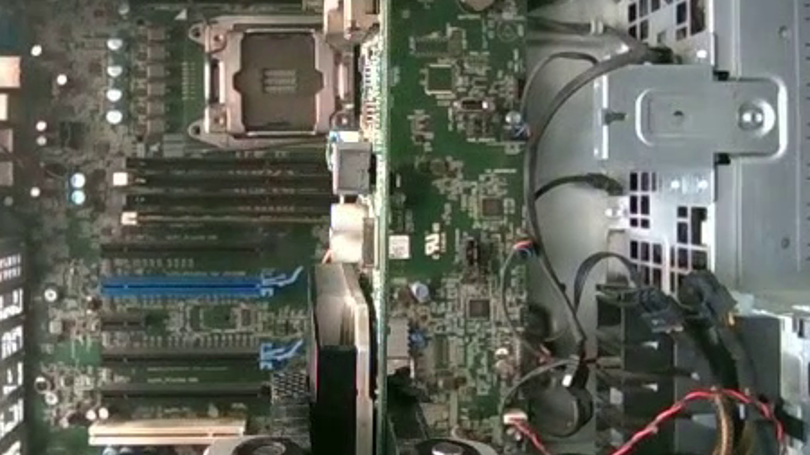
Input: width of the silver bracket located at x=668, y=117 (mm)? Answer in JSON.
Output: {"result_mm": 49}
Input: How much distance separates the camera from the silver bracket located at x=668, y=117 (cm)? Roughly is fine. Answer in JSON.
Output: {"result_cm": 33}
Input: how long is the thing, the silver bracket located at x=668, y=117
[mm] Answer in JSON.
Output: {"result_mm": 86}
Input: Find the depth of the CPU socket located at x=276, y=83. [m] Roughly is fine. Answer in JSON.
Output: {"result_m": 0.40}
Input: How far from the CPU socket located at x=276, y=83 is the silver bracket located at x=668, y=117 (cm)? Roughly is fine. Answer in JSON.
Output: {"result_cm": 20}
